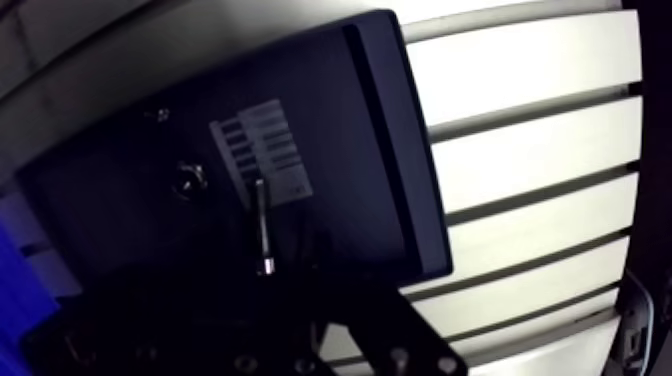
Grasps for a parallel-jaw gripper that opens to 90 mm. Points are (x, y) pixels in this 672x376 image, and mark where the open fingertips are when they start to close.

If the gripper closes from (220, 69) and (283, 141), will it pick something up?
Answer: No

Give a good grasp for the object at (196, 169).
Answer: [[164, 149], [222, 200]]

